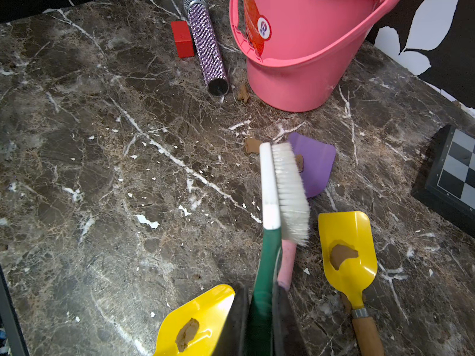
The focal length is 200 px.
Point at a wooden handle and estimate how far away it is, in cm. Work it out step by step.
Location: (370, 345)
Edges: (357, 340), (378, 334)
Size in pixels = √((378 - 357)² + (340 - 334)²) = 22 px
Physical size ≈ 2.2 cm
Distance = focal length × physical size / size in pixels = 200 × 2.2 / 22 = 20.0 cm
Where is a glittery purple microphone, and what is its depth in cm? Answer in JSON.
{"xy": [206, 33], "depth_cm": 35.0}
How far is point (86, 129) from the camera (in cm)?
29.1
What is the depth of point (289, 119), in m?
0.340
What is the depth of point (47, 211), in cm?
23.9
